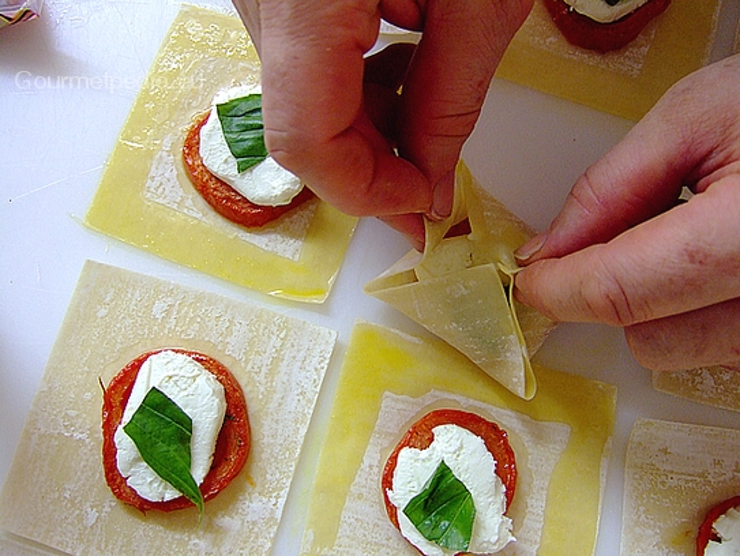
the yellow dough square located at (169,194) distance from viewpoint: 0.434 m.
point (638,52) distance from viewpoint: 0.449 m.
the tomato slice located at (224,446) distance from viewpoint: 0.418 m.
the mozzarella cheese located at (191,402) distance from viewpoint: 0.411 m.
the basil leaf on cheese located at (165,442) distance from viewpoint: 0.405 m.
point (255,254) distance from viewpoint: 0.431 m.
